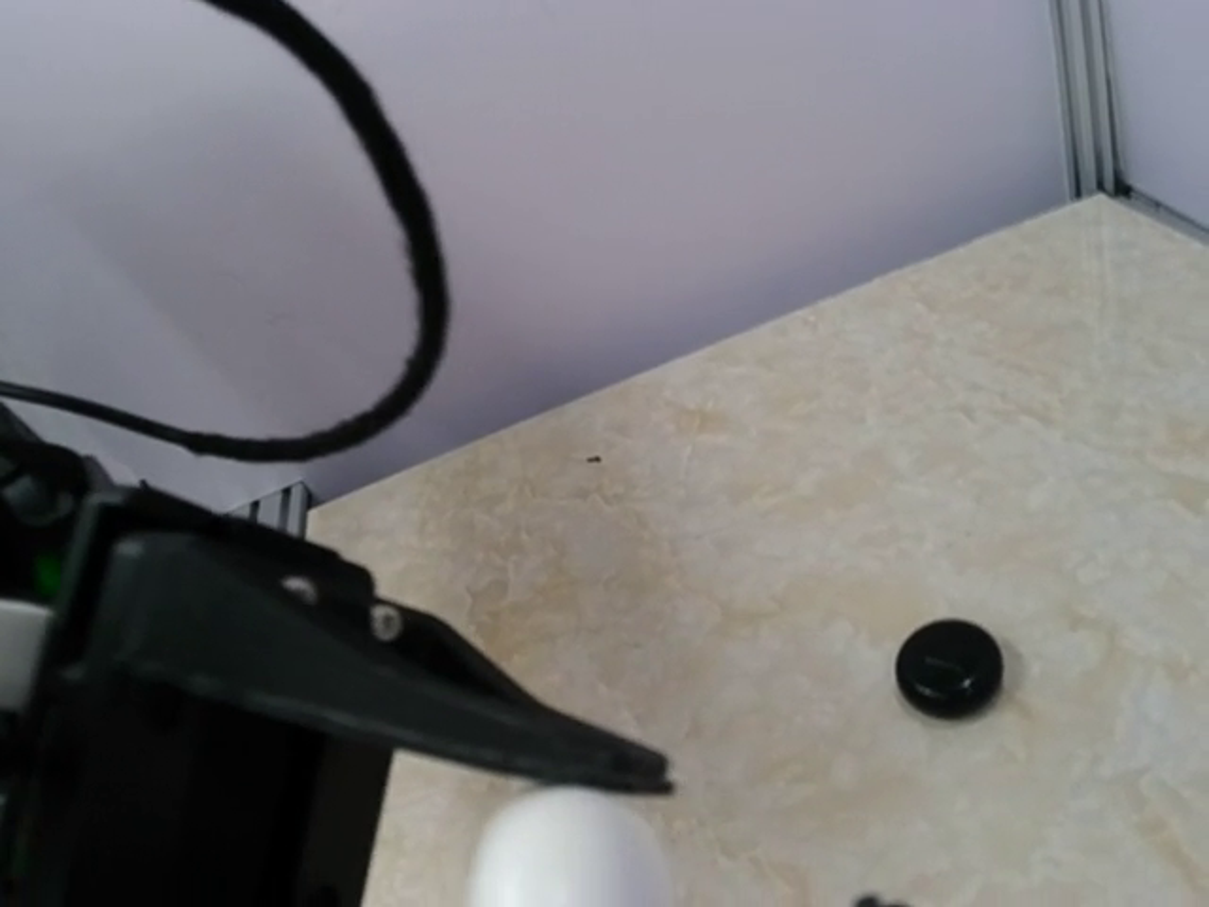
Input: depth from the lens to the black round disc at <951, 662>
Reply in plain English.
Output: The black round disc at <951, 662> has a depth from the camera of 0.413 m.
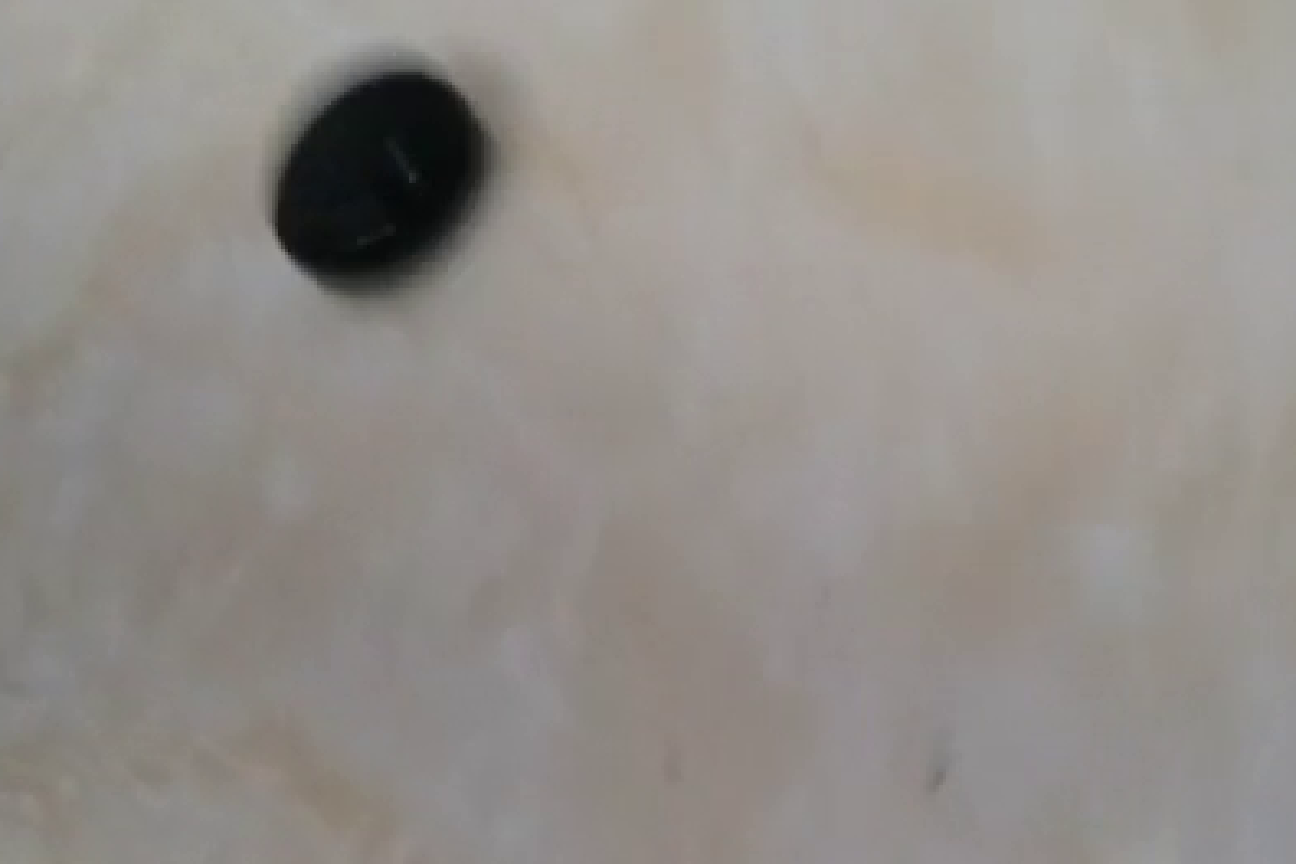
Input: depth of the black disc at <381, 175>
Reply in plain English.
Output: The black disc at <381, 175> has a depth from the camera of 0.321 m.
